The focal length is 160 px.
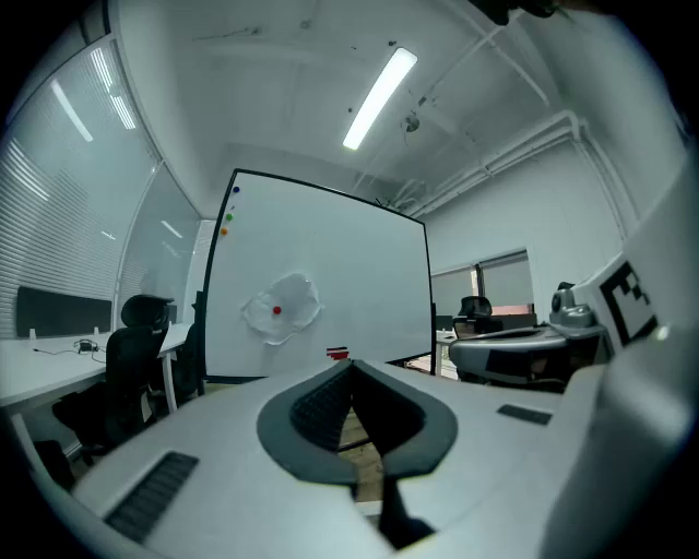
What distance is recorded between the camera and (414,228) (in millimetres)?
1049

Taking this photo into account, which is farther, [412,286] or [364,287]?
[412,286]

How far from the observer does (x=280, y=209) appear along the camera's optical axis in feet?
2.213

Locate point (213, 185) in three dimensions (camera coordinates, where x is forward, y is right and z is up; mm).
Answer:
(2200, -2421, 1682)

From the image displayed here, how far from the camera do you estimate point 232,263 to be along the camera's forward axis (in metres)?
0.557

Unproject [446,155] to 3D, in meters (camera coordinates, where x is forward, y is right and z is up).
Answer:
(2.234, 1.683, 2.165)

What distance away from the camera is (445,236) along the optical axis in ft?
9.043

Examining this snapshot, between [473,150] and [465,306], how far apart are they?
2.499 m

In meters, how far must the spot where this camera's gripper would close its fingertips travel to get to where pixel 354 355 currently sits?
0.675

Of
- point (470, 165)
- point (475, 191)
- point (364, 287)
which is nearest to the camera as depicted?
point (364, 287)

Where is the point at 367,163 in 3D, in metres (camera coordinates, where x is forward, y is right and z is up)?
(2.679, 0.331, 2.157)

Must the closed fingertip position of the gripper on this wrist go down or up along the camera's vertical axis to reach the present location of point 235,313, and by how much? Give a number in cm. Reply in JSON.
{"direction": "down", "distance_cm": 7.6}

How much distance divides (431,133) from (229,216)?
306.4 cm

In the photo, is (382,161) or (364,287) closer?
(364,287)

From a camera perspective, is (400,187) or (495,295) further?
(400,187)

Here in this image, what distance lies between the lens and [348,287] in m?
0.760

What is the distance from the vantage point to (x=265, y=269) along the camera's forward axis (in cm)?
61.3

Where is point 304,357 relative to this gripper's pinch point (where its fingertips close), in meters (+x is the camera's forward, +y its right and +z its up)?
(0.510, -0.192, -0.265)

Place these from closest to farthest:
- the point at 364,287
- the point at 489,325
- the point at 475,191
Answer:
the point at 364,287 < the point at 489,325 < the point at 475,191

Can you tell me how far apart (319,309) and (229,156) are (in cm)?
354.1

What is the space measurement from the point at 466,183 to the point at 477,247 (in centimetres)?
100.3

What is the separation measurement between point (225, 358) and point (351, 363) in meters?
0.646

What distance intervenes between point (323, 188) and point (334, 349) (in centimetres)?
79.4

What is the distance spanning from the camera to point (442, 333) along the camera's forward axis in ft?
7.160

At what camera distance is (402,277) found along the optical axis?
91.9 cm

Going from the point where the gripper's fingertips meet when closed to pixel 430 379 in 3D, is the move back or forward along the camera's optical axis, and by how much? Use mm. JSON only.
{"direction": "back", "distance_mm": 36}

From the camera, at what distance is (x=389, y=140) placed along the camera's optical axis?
2.167 meters
